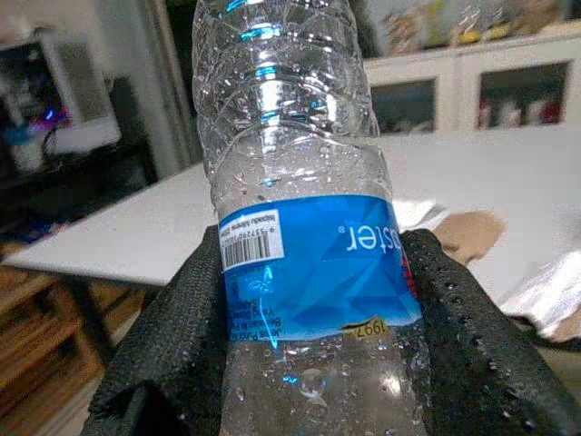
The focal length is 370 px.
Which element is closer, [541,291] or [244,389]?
[244,389]

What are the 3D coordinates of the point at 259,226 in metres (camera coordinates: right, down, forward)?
(-0.006, 0.002, 0.070)

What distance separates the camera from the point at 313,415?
6.7 centimetres

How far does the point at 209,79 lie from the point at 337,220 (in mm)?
47

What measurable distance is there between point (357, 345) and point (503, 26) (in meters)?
1.469

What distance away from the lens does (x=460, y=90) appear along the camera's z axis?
1.076 metres

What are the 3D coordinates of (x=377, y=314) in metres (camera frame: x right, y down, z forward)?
(0.016, 0.019, 0.070)

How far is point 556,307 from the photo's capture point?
0.312 m

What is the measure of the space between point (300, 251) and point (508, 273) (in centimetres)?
37.4

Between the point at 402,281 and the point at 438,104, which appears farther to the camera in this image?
the point at 438,104

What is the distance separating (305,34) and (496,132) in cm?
96.1

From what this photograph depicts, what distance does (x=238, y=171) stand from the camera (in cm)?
7.8

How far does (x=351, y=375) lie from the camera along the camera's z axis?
2.66 inches

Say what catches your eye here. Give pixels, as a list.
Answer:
- clear plastic water bottle (300,228)

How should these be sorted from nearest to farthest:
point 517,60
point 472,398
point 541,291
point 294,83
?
1. point 472,398
2. point 294,83
3. point 541,291
4. point 517,60

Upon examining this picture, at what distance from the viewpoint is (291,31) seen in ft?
0.276

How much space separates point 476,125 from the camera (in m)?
1.107

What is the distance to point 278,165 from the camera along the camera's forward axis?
0.076 m
